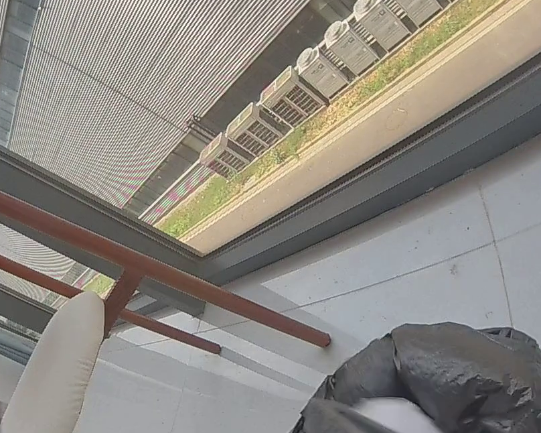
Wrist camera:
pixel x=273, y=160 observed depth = 75.4cm.
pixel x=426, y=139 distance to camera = 63.0cm.
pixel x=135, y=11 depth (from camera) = 49.7cm.
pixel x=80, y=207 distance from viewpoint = 87.2cm.
